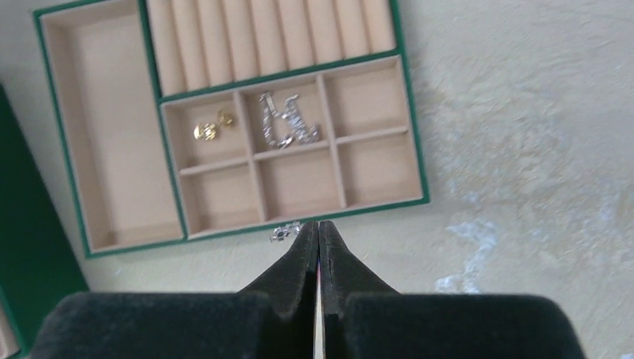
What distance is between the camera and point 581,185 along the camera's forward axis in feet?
0.74

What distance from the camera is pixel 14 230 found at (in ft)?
0.72

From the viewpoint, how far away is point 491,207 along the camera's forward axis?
0.755 feet

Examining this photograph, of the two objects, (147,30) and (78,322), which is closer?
(78,322)

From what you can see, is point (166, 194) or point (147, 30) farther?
point (166, 194)

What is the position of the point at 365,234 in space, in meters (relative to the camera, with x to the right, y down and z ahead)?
(0.031, 0.036, 0.238)

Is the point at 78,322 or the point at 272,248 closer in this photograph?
the point at 78,322

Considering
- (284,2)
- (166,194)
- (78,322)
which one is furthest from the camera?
(166,194)

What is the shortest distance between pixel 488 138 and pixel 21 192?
0.30m

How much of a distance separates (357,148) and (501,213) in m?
0.10

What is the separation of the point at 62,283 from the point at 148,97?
13.2cm

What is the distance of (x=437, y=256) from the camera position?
234 millimetres

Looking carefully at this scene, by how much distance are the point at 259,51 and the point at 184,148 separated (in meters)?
0.08

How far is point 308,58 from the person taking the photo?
0.713 feet

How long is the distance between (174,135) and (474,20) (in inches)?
7.77

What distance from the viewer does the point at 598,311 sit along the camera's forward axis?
0.23 meters

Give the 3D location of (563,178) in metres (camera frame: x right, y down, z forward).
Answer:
(0.153, -0.001, 0.226)

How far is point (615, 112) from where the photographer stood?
0.727ft

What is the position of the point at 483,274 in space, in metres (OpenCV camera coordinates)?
(0.107, 0.061, 0.232)

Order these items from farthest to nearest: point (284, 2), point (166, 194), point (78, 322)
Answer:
point (166, 194) → point (284, 2) → point (78, 322)

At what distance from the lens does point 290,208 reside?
0.774 ft

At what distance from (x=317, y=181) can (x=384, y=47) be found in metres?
0.09

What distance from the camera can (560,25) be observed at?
0.22m
